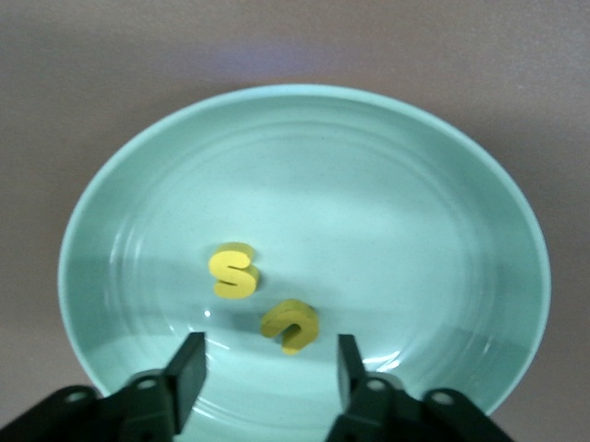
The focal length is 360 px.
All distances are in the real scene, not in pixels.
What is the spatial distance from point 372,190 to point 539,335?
0.299 ft

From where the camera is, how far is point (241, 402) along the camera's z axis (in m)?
0.195

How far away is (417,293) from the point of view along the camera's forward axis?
163 millimetres

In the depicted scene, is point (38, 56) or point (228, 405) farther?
point (228, 405)

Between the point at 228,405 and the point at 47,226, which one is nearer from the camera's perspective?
the point at 47,226

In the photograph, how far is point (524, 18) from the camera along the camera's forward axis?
0.405 ft

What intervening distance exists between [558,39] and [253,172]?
0.394 ft

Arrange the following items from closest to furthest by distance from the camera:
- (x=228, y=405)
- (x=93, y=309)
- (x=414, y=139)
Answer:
1. (x=414, y=139)
2. (x=93, y=309)
3. (x=228, y=405)

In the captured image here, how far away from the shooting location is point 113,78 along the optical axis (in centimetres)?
13.5

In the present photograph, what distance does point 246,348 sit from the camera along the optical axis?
181mm

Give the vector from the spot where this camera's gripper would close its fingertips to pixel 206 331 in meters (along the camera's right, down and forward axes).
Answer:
(-0.034, -0.006, 0.013)

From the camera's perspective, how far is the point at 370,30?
4.96 inches

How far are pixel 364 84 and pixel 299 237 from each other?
0.066 m

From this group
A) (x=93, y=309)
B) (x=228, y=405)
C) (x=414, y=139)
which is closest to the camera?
(x=414, y=139)

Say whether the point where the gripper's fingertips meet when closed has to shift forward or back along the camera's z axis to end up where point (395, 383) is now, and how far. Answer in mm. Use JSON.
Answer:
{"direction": "back", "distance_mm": 46}

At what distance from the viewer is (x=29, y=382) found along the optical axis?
20.5cm

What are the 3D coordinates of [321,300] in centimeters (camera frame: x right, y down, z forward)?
(1.1, 3.7, 16.8)

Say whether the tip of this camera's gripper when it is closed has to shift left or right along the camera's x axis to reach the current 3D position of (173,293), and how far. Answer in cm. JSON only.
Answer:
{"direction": "left", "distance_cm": 4.7}

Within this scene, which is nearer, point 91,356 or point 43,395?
point 91,356

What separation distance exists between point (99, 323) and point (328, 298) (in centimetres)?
10.5

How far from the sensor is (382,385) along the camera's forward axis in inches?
4.40

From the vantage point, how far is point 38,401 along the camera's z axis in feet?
0.692

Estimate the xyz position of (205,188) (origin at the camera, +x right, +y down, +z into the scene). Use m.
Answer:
(-0.037, -0.014, 0.144)

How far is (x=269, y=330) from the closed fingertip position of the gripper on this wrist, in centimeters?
1.0

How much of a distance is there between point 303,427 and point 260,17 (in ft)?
0.663

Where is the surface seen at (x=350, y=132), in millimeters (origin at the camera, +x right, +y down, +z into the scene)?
(19, -33, 128)

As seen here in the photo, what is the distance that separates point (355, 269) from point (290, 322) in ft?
0.128
